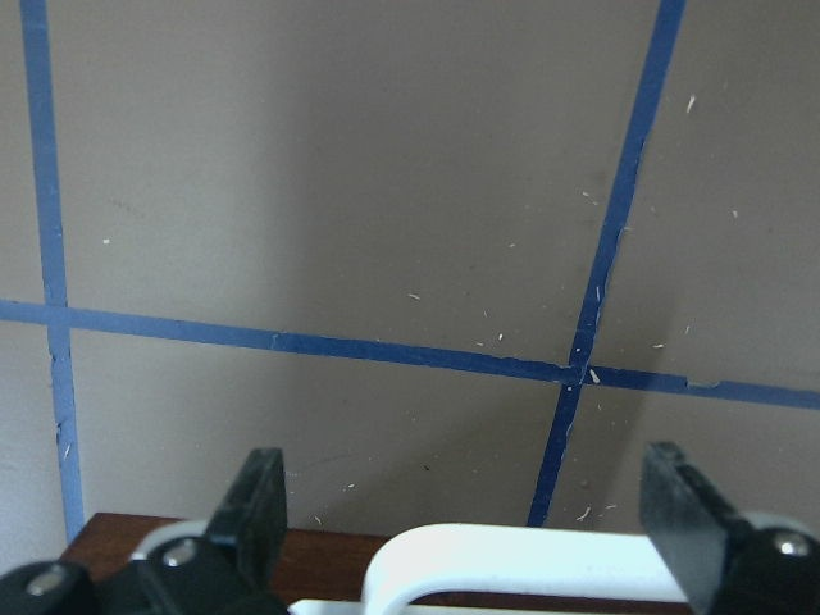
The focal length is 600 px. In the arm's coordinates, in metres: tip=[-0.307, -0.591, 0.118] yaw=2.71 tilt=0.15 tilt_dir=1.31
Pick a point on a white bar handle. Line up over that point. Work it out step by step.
White bar handle: at (514, 565)
Spot straight below the gripper: (443, 301)
Offset right in the picture ≈ 0.016 m
Offset up in the picture ≈ -0.041 m
Picture right, in the arm's axes = (cos(yaw), sin(yaw)) = (cos(2.71), sin(2.71)) = (-0.908, 0.418)
Picture up, in the arm's axes = (-sin(yaw), cos(yaw)) = (-0.418, -0.908)
Move = offset right · picture right + offset up · picture up = 0.016 · (-0.908, 0.418) + (-0.041) · (-0.418, -0.908) = (0.003, 0.044) m
Goal = tip + move = (-0.307, -0.591) + (0.003, 0.044) = (-0.304, -0.547) m
Distance to move = √(0.003² + 0.044²) = 0.044 m
Lined up to begin with (within 0.02 m)? 0.044 ≥ 0.02, so no
